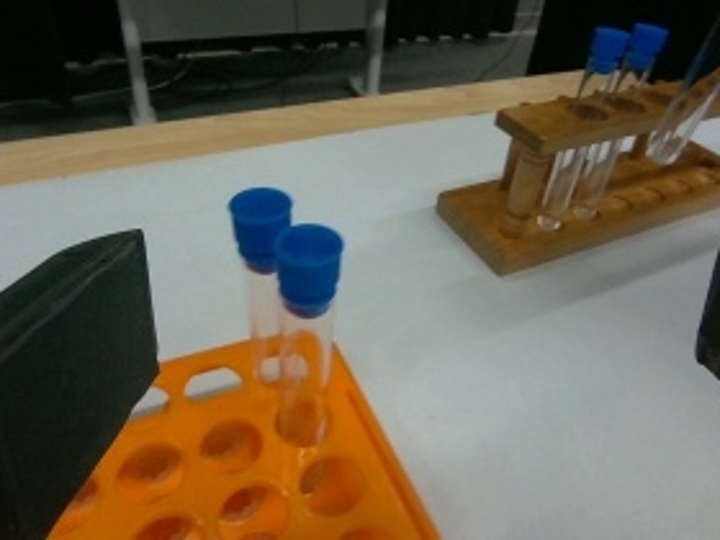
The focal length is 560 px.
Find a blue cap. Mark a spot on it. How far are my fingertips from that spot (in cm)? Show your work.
Where the fingertips would meet: pixel (420, 269), depth ≈ 11.4 cm
Blue cap: pixel (261, 207), depth ≈ 14.6 cm
Forward = object depth − fingertip depth = 14.6 − 11.4 = 3.2 cm
Right of the fingertips ≈ -3.9 cm
Down from the fingertips ≈ -1.4 cm
Total distance = √(forward² + right² + down²) = √(3.2² + (-3.9)² + (-1.4)²) = 5.2 cm
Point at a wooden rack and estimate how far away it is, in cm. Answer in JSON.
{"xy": [659, 194], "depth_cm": 37.3}
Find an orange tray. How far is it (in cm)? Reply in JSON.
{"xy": [201, 479], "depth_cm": 15.5}
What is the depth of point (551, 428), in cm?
23.5
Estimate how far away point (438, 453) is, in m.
0.22
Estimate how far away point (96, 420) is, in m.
0.07
